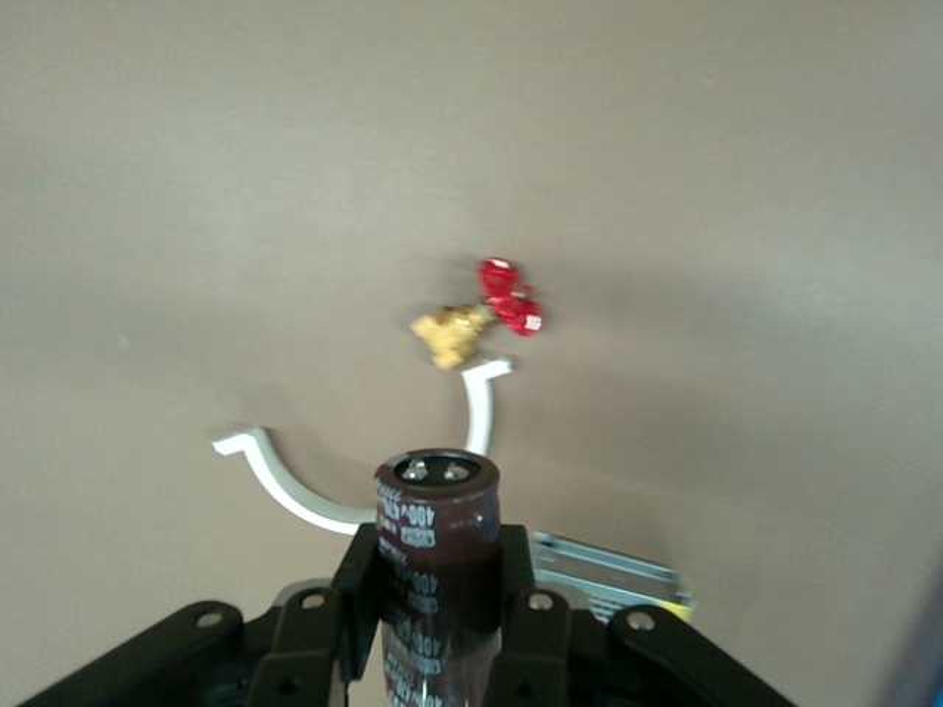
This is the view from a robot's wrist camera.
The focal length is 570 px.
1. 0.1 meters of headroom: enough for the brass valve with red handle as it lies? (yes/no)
Yes
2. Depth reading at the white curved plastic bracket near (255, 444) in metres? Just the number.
0.372
